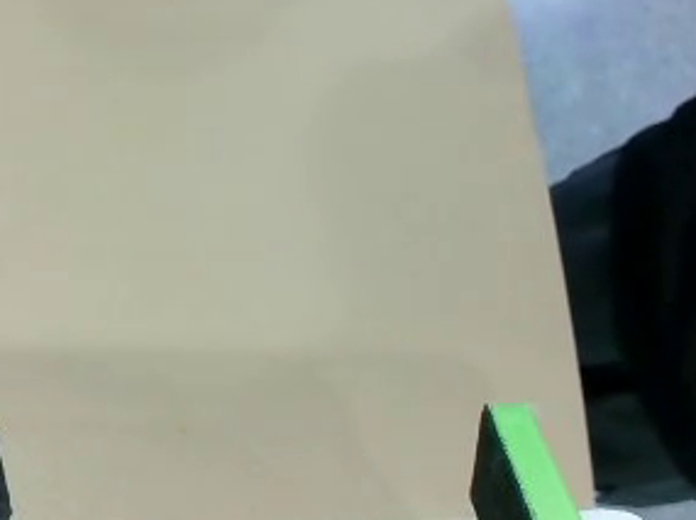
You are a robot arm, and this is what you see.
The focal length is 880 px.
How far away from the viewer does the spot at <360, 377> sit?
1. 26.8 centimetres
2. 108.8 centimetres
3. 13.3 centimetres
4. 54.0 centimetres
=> 4. 54.0 centimetres
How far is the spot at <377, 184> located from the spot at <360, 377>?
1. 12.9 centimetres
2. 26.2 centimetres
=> 1. 12.9 centimetres
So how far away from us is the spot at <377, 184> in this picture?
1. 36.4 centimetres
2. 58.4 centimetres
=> 2. 58.4 centimetres
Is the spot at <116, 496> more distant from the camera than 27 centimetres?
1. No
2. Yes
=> 2. Yes
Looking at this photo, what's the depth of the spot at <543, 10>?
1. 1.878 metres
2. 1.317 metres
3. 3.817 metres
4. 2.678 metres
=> 1. 1.878 metres
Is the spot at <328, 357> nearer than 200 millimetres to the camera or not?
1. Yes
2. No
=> 2. No
